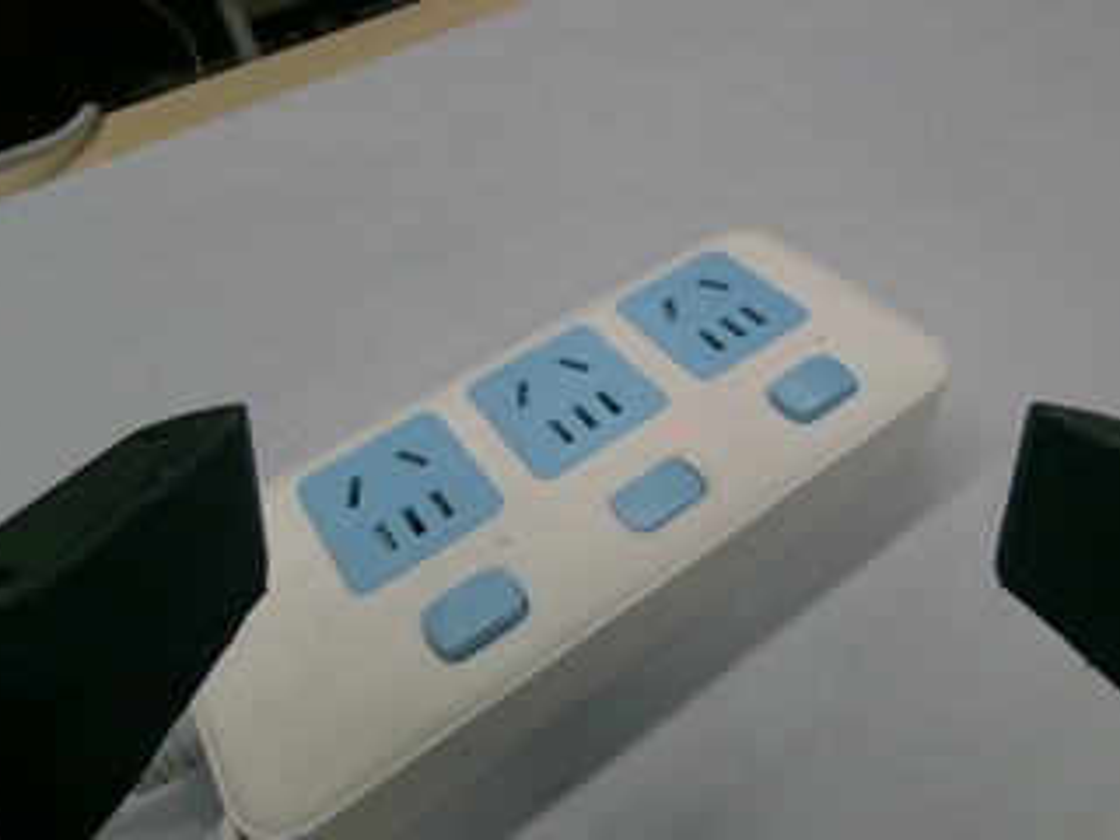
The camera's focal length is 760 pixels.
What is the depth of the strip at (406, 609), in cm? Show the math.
True size ≈ 18.1 cm
Endpoints: (164, 787), (847, 286)
Apparent size = √((847 - 164)² + (787 - 286)²) = 847 px
Distance = focal length × true size / apparent size = 760 × 18.1 / 847 = 16.2 cm
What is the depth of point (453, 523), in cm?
14.9
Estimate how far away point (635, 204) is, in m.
0.26
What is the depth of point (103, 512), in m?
0.07
